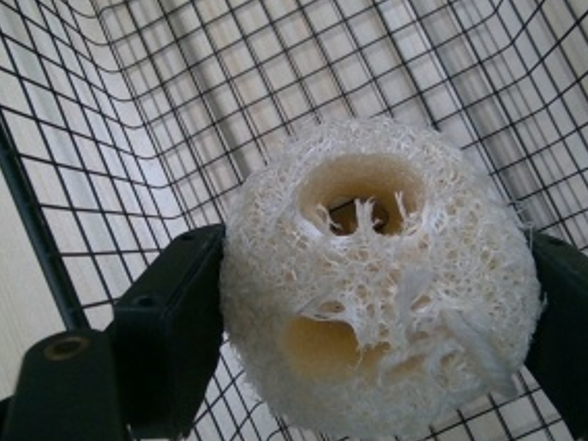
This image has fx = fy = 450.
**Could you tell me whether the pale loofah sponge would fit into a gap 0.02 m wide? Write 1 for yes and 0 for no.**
0

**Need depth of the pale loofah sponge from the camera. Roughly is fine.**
0.07 m

